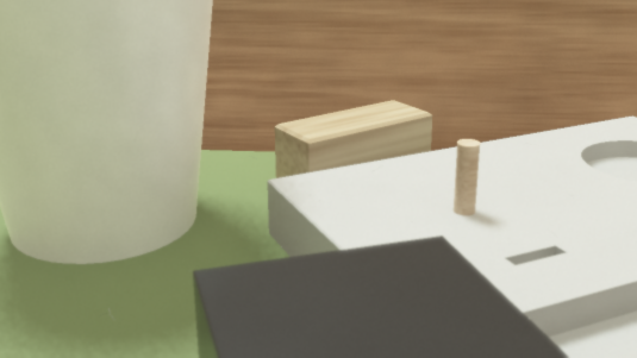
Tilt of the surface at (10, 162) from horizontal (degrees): 83 deg
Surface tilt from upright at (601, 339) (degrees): 90 deg
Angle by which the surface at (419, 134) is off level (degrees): 90 deg
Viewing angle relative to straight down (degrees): 68 deg
